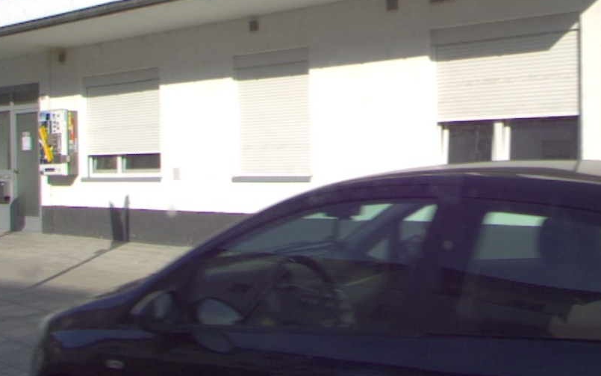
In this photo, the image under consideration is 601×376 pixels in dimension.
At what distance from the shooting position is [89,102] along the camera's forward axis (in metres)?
12.5

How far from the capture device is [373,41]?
339 inches

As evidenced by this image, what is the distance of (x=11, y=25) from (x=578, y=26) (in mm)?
8201

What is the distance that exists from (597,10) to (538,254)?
16.0 feet

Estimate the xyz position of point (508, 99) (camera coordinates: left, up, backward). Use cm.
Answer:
(-224, 91, -763)

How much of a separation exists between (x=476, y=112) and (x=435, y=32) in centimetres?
103

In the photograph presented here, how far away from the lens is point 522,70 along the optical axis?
24.5 ft

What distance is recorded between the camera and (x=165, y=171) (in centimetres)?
1120

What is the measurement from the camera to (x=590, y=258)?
10.0 feet

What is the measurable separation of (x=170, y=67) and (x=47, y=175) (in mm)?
3447

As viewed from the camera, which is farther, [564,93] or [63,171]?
[63,171]

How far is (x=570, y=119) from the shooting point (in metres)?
7.41

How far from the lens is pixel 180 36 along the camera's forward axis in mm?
10939

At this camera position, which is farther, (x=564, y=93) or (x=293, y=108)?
(x=293, y=108)

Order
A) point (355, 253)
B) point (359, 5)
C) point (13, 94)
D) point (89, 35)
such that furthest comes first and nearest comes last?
point (13, 94), point (89, 35), point (359, 5), point (355, 253)

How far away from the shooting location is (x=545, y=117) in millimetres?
7327

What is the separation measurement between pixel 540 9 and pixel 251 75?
423cm

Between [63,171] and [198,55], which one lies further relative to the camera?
[63,171]

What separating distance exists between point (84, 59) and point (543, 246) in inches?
425

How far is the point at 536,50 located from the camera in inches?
290

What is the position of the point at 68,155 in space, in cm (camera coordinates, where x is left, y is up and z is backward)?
(369, 50, -1245)

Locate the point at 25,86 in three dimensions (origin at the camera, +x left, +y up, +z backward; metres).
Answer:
(4.75, 1.72, -13.57)

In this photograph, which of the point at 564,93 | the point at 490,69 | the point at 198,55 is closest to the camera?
the point at 564,93
